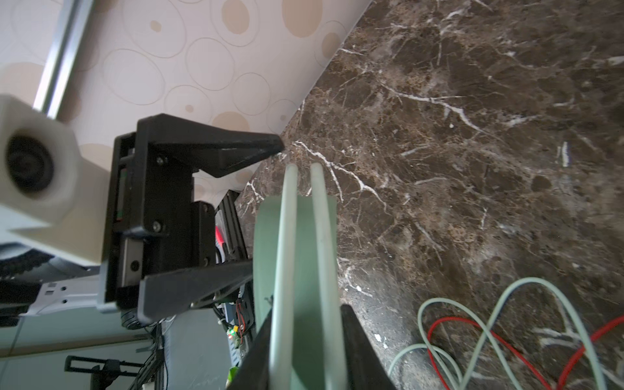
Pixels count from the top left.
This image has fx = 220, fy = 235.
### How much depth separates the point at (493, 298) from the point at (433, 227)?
6cm

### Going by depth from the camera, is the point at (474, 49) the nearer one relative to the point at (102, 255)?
nope

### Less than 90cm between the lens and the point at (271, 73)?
yep

